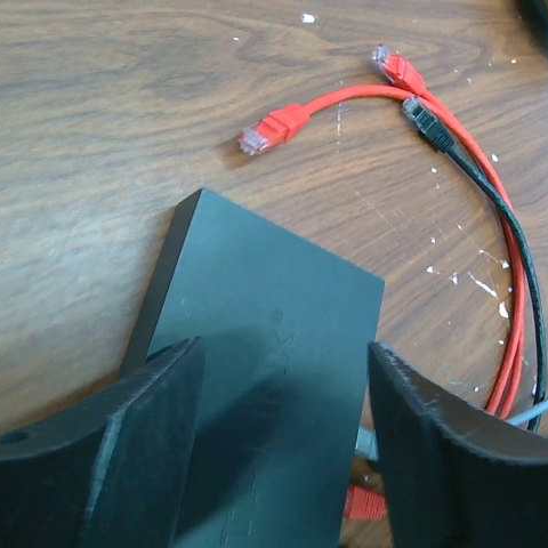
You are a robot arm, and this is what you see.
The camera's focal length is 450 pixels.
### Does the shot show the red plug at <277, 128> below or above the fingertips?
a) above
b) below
a

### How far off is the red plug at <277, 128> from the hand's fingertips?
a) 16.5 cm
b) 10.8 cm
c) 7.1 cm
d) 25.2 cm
b

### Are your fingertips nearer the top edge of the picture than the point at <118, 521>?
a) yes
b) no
a

